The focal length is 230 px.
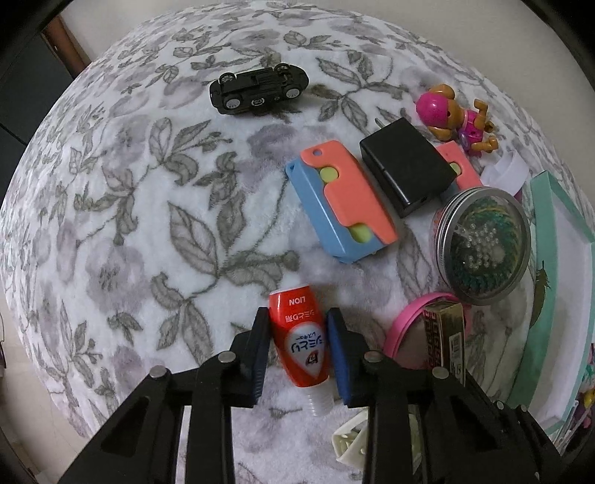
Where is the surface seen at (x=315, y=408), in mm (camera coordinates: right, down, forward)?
(11, 87, 110)

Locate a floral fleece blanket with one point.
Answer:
[149,224]

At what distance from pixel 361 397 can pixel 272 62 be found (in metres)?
0.26

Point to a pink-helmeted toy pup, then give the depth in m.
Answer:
[454, 117], 0.123 m

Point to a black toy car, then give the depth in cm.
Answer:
(259,88), 13.2 cm

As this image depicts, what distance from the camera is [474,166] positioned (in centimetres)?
14.5

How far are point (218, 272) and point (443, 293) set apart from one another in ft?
0.45

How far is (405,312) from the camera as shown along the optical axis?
121 mm

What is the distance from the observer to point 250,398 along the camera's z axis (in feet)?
0.21

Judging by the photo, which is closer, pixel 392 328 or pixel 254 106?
pixel 392 328

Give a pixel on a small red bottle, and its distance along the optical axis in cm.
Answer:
[301, 334], 10.3 cm

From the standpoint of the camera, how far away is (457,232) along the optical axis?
102 mm

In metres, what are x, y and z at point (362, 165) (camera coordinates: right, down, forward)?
(0.045, -0.061, 0.142)

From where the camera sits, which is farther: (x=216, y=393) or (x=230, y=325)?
(x=230, y=325)

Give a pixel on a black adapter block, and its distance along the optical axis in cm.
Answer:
(407, 168), 11.2 cm

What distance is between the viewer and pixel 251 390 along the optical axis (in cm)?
6.7

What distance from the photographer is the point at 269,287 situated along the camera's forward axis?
0.13 m

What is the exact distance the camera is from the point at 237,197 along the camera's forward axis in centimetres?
13.9

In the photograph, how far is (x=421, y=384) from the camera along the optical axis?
0.209ft

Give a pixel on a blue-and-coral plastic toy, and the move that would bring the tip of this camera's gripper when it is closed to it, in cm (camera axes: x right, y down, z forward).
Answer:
(340, 204), offset (2.4, -6.2, -1.3)

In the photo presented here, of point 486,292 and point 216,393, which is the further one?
point 486,292

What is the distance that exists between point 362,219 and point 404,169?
40mm

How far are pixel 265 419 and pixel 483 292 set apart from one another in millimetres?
153
